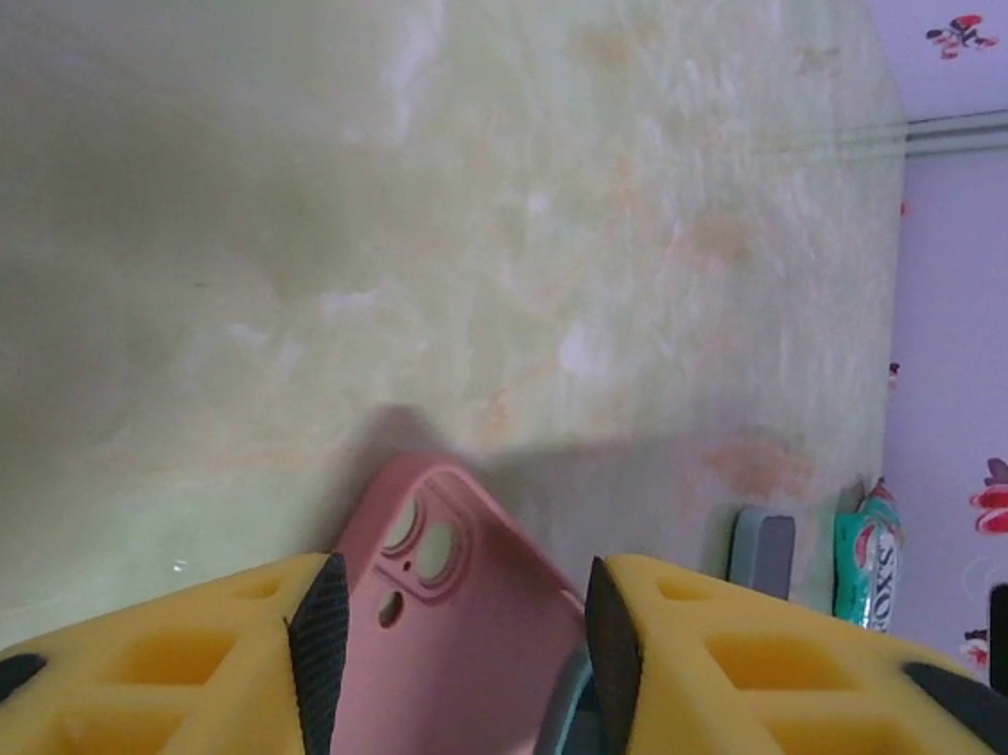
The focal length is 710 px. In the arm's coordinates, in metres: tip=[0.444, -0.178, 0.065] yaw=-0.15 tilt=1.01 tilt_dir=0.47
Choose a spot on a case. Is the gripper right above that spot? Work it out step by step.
Case: pixel (443, 612)
Where the gripper would land: (252, 489)
Gap right in the picture ≈ 0.052 m
Gap up in the picture ≈ -0.038 m
Picture right, in the arm's axes = (cos(yaw), sin(yaw)) = (cos(-0.15), sin(-0.15)) = (0.989, -0.149)
Picture up, in the arm's axes = (-sin(yaw), cos(yaw)) = (0.149, 0.989)
Move = gap right × picture right + gap up × picture up = 0.052 × (0.989, -0.149) + (-0.038) × (0.149, 0.989) = (0.046, -0.045) m
New position = tip + move = (0.444, -0.178) + (0.046, -0.045) = (0.490, -0.223) m
Distance to move = √(0.046² + (-0.045)²) = 0.064 m
Lined up (within 0.02 m)? 0.064 ≥ 0.02, so no
